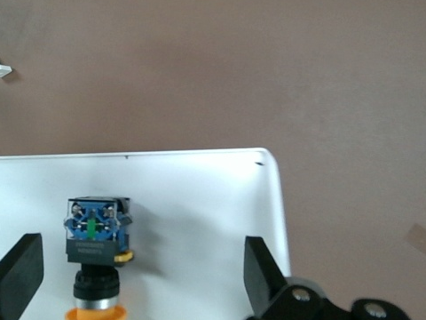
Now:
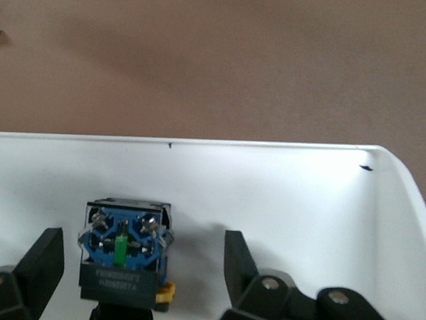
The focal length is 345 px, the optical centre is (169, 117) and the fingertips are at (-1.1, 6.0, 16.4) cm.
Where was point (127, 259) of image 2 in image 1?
[95, 234]
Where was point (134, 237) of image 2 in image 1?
[99, 219]
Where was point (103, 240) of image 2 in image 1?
[80, 223]
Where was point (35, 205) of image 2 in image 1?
[39, 205]
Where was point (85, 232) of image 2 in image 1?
[68, 218]
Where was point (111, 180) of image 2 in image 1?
[89, 183]
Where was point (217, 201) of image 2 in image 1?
[161, 193]
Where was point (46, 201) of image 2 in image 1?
[46, 201]
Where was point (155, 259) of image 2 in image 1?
[112, 233]
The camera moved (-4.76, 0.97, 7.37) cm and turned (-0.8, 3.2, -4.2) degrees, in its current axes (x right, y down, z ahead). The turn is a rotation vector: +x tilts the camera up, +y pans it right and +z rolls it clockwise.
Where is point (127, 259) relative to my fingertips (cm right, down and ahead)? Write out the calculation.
Same point in image 1: (95, 234)
Lens distortion: small
Corrected for the turn = (95, 234) rotated by (0.8, -3.2, 4.2) degrees = (67, 224)
Disparity in x = 67 − 127 = -60 px
Pixels from centre = 67 − 169 = -102 px
Depth = (focal length × move right − pixels from centre × move ahead) ÷ disparity = (345 × (-4.76) − (-102) × 7.37) ÷ (-60) = (-1642.2 − (-751.74)) ÷ (-60) = -890.46 ÷ (-60) = 14.8 cm
Right of the camera = (x − centre x) × depth ÷ focal length = (127 − 169) × 14.8 ÷ 345 = -1.8 cm
Down from the camera = (y − centre y) × depth ÷ focal length = (259 − 117) × 14.8 ÷ 345 = 6.1 cm
Offset = (right, down, depth) − fingertips = (-1.8, 6.1, 14.8) − (-1.1, 6.0, 16.4) = (-0.7, 0.1, -1.6) cm
Between the fingers? yes
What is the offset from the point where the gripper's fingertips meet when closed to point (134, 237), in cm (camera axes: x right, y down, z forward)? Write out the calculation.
Same point in image 1: (99, 219)
Lens distortion: small
Corrected for the turn = (99, 219) rotated by (0.8, -3.2, 4.2) degrees = (72, 209)
Disparity in x = 72 − 134 = -62 px
Pixels from centre = 72 − 169 = -97 px
Depth = (focal length × move right − pixels from centre × move ahead) ÷ disparity = (345 × (-4.76) − (-97) × 7.37) ÷ (-62) = (-1642.2 − (-714.89)) ÷ (-62) = -927.31 ÷ (-62) = 15.0 cm
Right of the camera = (x − centre x) × depth ÷ focal length = (134 − 169) × 15.0 ÷ 345 = -1.5 cm
Down from the camera = (y − centre y) × depth ÷ focal length = (237 − 117) × 15.0 ÷ 345 = 5.2 cm
Offset = (right, down, depth) − fingertips = (-1.5, 5.2, 15.0) − (-1.1, 6.0, 16.4) = (-0.4, -0.8, -1.4) cm
Between the fingers? yes
